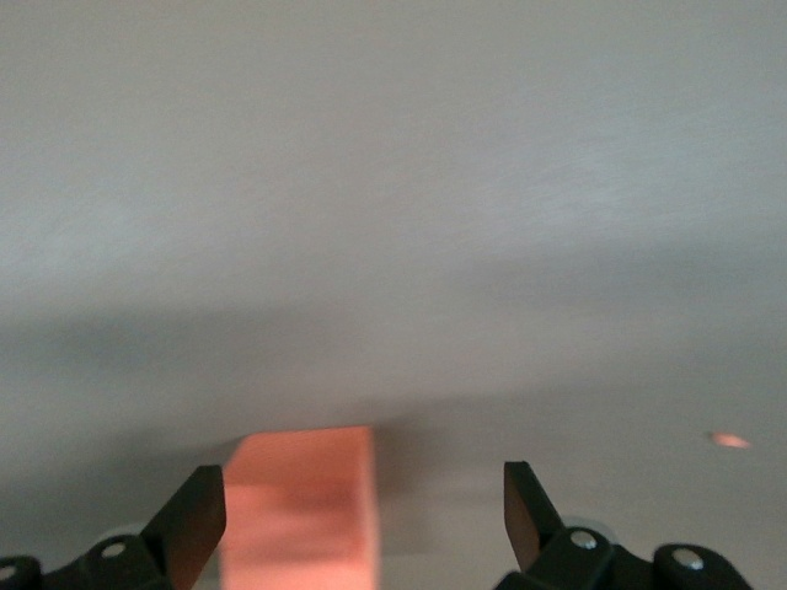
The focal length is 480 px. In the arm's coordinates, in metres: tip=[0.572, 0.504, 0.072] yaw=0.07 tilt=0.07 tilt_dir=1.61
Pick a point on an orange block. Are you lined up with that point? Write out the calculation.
Orange block: at (301, 510)
Spot straight below the gripper: (373, 404)
Offset right in the picture ≈ -0.026 m
Offset up in the picture ≈ -0.021 m
Picture right, in the arm's axes = (cos(yaw), sin(yaw)) = (cos(0.07), sin(0.07)) = (0.998, 0.070)
Picture up, in the arm's axes = (-sin(yaw), cos(yaw)) = (-0.070, 0.998)
Move = offset right × picture right + offset up × picture up = -0.026 × (0.998, 0.070) + (-0.021) × (-0.070, 0.998) = (-0.024, -0.023) m
Target = tip + move = (0.572, 0.504) + (-0.024, -0.023) = (0.548, 0.481) m
Length of the move = √((-0.024)² + (-0.023)²) = 0.033 m
Lined up (within 0.02 m)? 0.033 ≥ 0.02, so no
